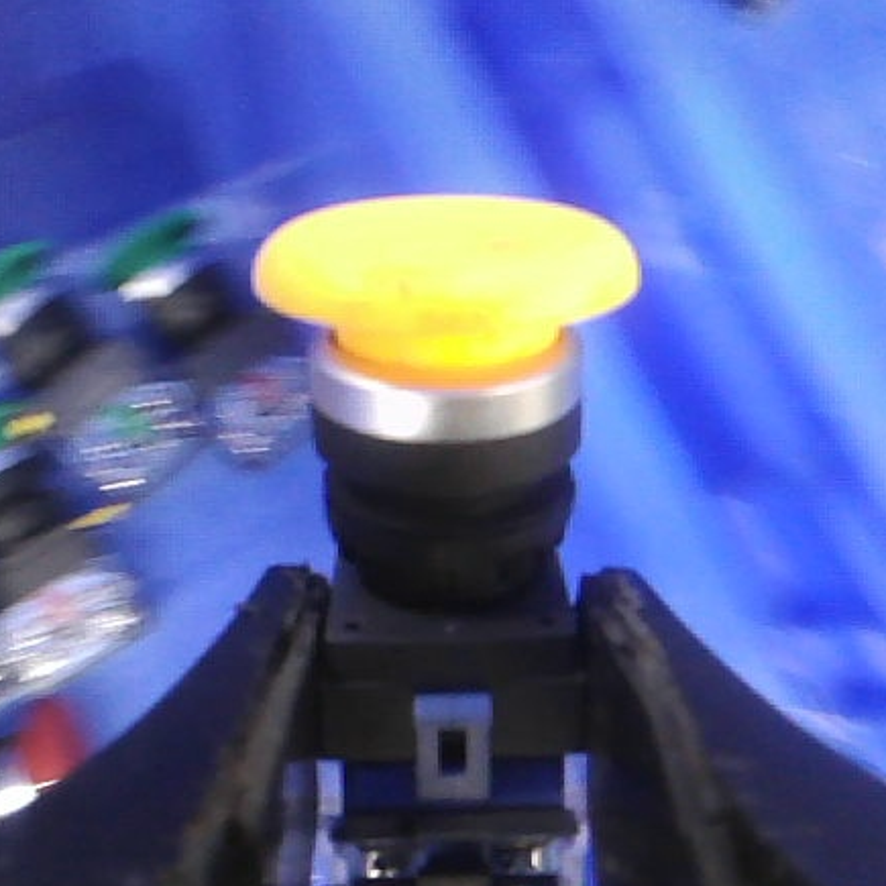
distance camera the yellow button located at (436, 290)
Close to 9.8 centimetres.
